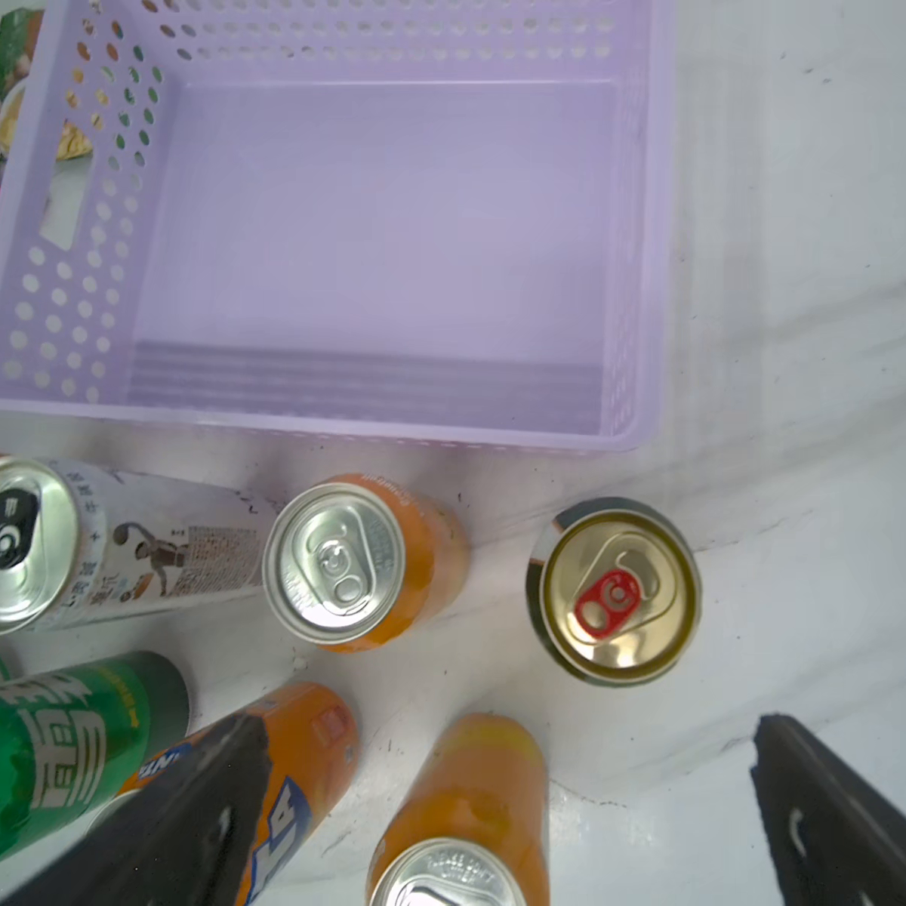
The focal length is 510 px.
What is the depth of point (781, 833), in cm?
8.5
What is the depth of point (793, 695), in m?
0.268
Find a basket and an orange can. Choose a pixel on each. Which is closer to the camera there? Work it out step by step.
Basket: at (361, 243), depth ≈ 32.6 cm
Orange can: at (462, 841), depth ≈ 16.9 cm
Depths: 16.9 < 32.6
Closer: orange can
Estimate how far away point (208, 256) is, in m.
0.336
